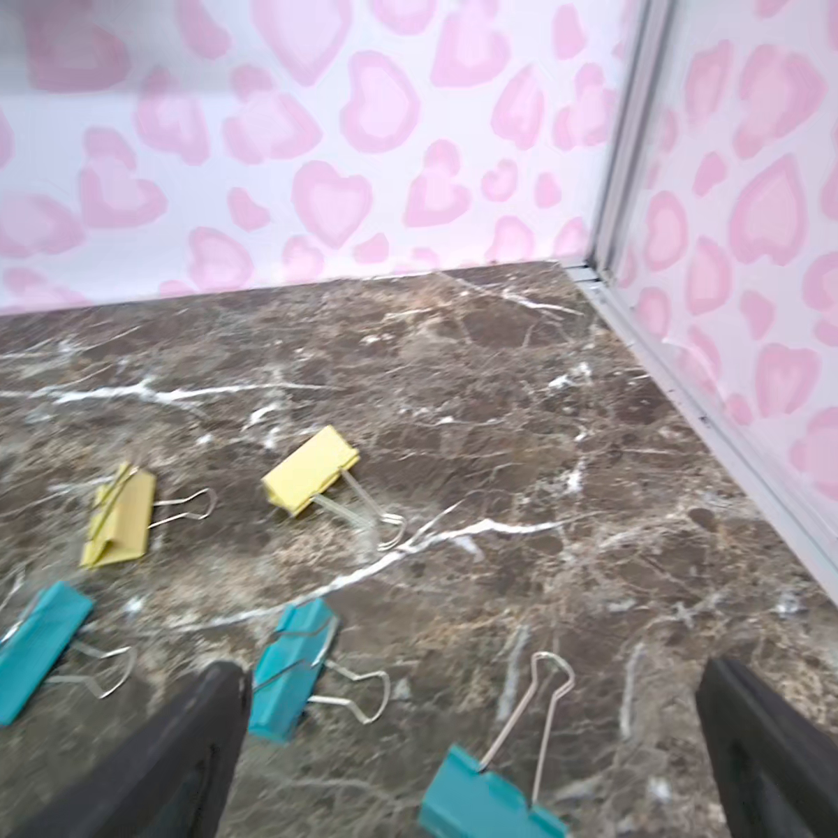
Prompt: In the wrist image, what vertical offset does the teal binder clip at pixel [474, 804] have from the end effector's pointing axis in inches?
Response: down 4.3 inches

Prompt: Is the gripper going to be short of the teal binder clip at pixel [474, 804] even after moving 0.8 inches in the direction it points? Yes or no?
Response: yes

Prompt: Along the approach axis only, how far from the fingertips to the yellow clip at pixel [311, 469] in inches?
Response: about 6.8 inches

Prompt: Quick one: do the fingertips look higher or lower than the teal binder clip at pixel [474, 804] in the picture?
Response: higher

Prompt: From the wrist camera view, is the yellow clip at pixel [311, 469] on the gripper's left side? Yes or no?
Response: yes

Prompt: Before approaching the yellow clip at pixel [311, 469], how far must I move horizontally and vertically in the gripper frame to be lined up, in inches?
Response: left 3.7 inches, then down 2.4 inches

